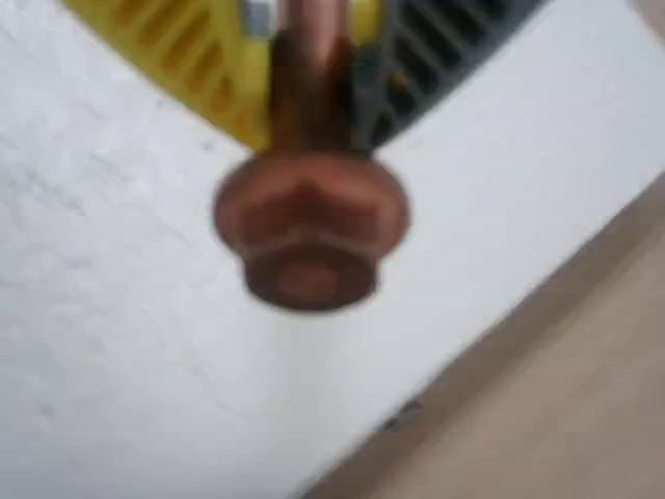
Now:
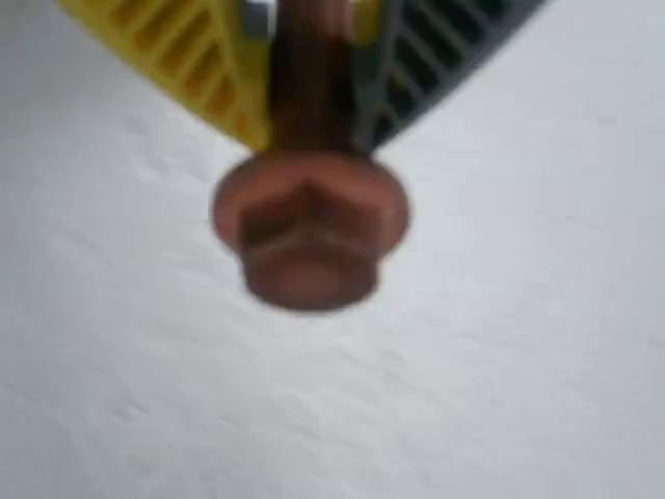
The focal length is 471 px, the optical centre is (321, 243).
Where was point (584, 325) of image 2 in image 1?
out of view
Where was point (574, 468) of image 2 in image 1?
out of view
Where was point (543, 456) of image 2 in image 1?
out of view
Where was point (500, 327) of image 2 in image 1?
out of view
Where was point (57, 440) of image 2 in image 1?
out of view
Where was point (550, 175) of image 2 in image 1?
out of view
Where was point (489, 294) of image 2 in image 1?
out of view
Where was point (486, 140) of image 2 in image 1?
out of view
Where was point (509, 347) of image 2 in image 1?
out of view
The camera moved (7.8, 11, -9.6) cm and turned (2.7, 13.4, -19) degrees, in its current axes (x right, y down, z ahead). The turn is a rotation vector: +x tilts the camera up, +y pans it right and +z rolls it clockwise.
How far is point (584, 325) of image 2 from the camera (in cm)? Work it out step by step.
Match in image 1: out of view, so can't triangulate
Depth ≈ 25.3 cm
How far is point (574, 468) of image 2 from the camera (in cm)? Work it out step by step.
Match in image 1: out of view, so can't triangulate
Depth ≈ 26.0 cm
